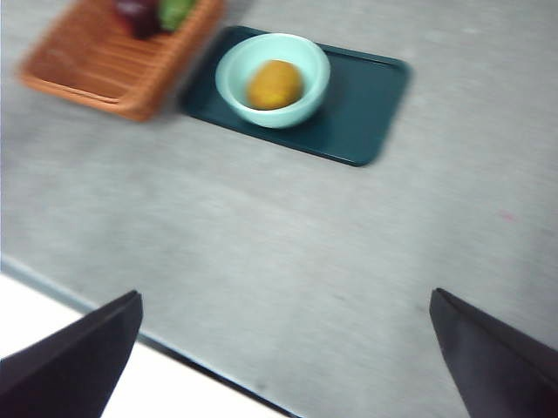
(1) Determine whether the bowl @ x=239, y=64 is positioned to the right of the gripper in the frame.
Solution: No.
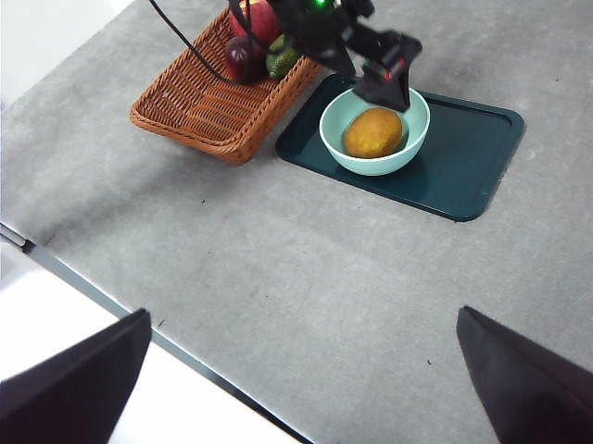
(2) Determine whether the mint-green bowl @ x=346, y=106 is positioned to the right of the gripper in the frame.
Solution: Yes.
